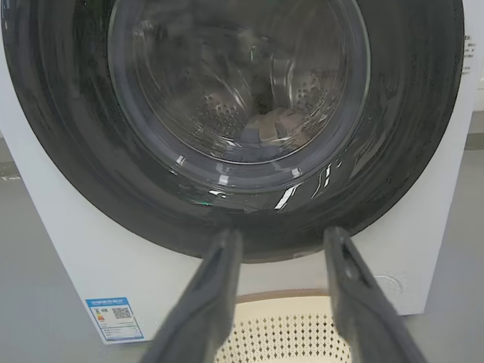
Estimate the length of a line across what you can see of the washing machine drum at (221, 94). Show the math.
Physical span ≈ 44.4 cm
Edges: (17, 94), (456, 94)
Span in the image = 456 − 17 = 439 px
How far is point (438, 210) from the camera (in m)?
0.497
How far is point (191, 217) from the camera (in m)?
0.427
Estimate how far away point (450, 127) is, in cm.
43.3
